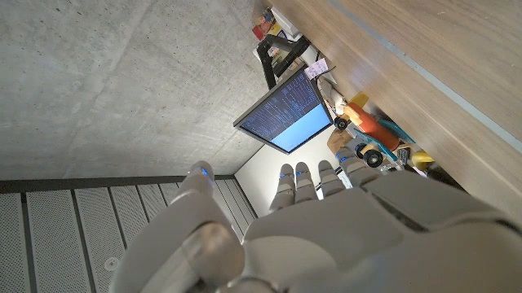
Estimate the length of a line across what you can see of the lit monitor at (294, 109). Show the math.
Physical size ≈ 35.8 cm
Opposite edges: (254, 137), (319, 93)
Size in the image = √((319 - 254)² + (137 - 93)²) = 78 px
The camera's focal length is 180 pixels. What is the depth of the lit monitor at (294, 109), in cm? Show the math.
Distance from the camera = focal length × physical size / size in the image = 180 × 35.8 / 78 = 82.6 cm
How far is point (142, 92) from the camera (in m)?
1.076
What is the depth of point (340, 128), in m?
0.665
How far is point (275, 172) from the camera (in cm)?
249.4
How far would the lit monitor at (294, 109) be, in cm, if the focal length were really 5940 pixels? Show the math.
Distance from the camera = focal length × physical size / size in the image = 5940 × 35.8 / 78 = 2726.3 cm
